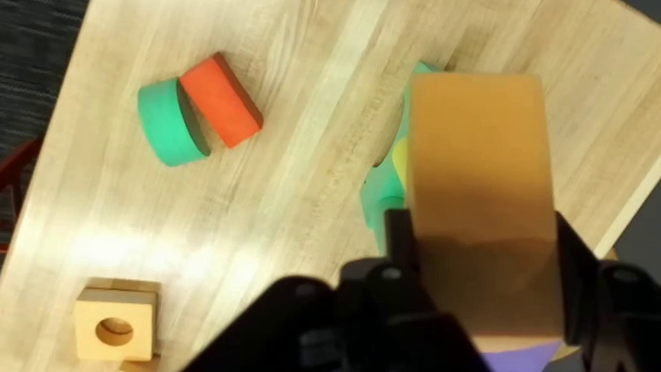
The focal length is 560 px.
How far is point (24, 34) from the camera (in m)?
1.331
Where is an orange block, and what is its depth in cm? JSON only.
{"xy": [210, 82], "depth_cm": 48.8}
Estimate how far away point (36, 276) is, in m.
0.579
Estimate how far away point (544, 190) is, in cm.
15.5
